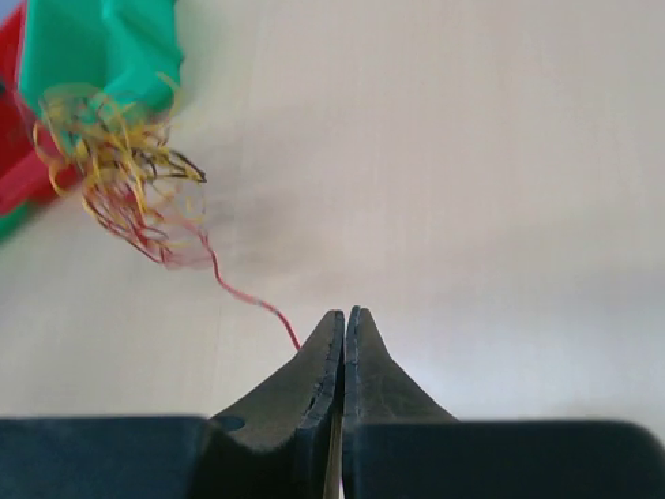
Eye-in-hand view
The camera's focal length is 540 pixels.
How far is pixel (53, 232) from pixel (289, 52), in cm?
29.6 cm.
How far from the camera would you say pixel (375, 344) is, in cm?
11.5 cm.
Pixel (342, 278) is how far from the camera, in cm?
31.4 cm.
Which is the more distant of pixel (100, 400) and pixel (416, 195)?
Pixel (100, 400).
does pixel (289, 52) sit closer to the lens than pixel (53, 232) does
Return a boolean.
True
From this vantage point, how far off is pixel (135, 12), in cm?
45.3 cm.
